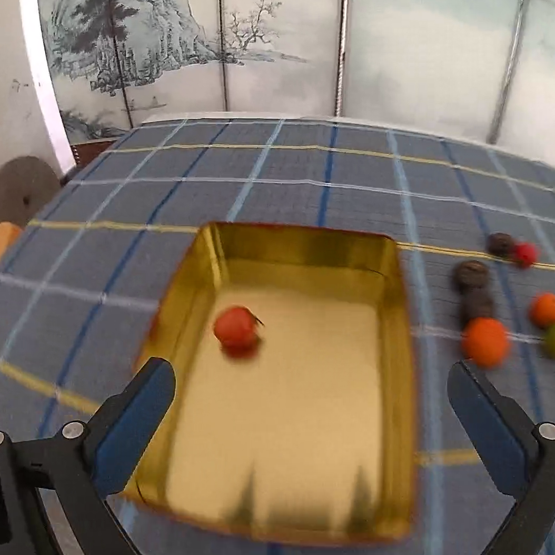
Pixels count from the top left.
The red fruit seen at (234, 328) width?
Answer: approx. 3.4 cm
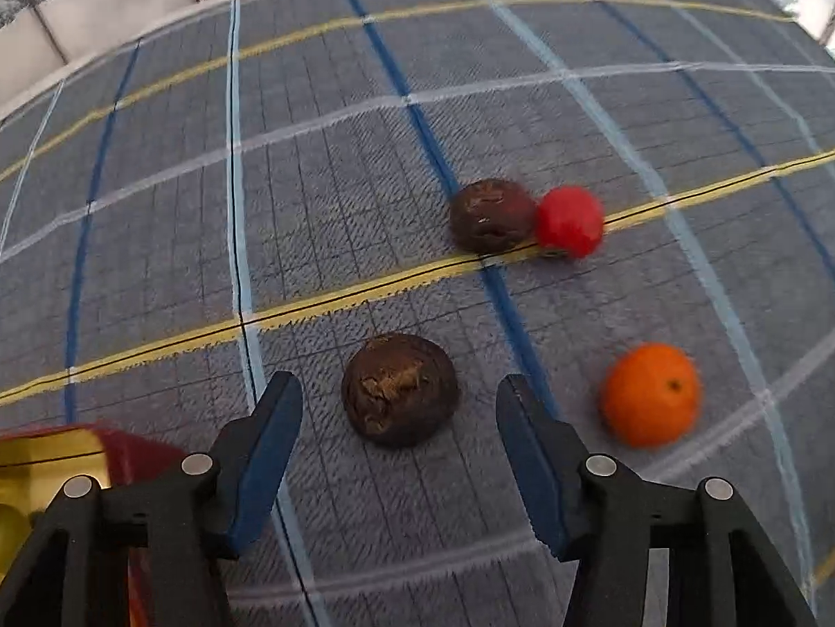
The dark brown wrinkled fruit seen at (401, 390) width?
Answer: approx. 3.8 cm
